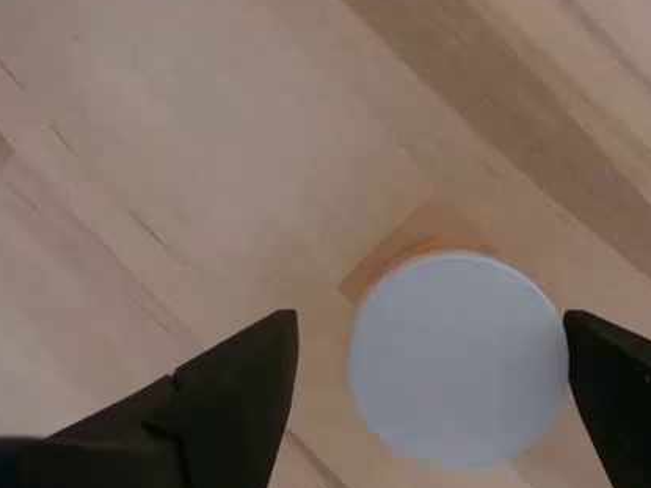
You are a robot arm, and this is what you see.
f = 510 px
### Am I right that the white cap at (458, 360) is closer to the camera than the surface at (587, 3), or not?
yes

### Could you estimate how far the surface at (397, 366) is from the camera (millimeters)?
101 mm

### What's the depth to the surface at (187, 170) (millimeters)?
173 mm

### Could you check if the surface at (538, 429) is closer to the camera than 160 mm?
yes

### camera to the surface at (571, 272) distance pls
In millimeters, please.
158 mm

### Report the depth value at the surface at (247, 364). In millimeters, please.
80 mm

